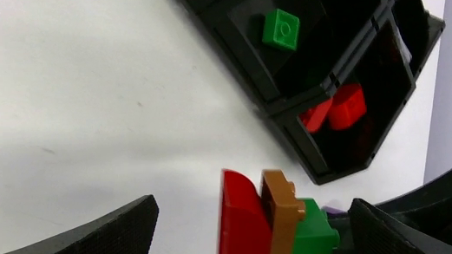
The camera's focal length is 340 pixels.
gripper advance to level with the green brick seen at (280, 34) = 245 millimetres
the green brick seen at (280, 34) lateral offset = 19 millimetres to the right
